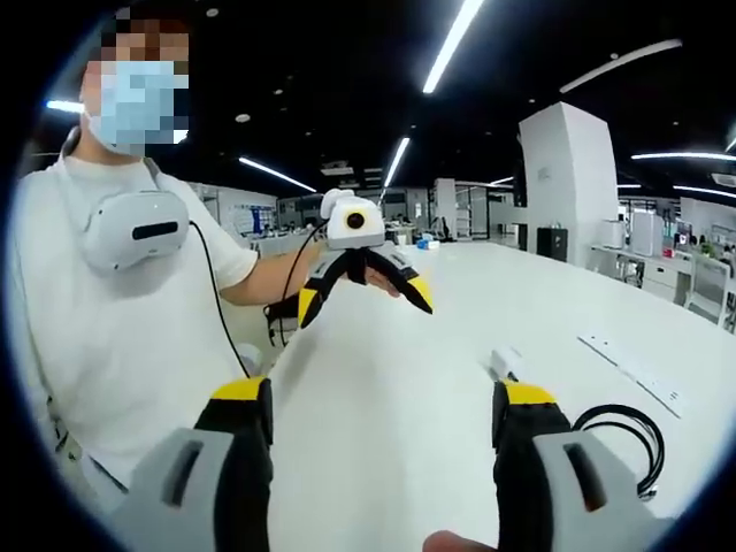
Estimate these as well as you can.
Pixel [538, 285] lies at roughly 70 cm from the camera.
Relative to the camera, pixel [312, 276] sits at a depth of 29 cm.
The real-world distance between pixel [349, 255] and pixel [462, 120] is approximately 390 cm.
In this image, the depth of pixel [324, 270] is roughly 30 cm.
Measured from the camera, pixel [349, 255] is 33 cm away.
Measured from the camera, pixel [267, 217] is 510 cm away.
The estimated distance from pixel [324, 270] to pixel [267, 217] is 563 cm.
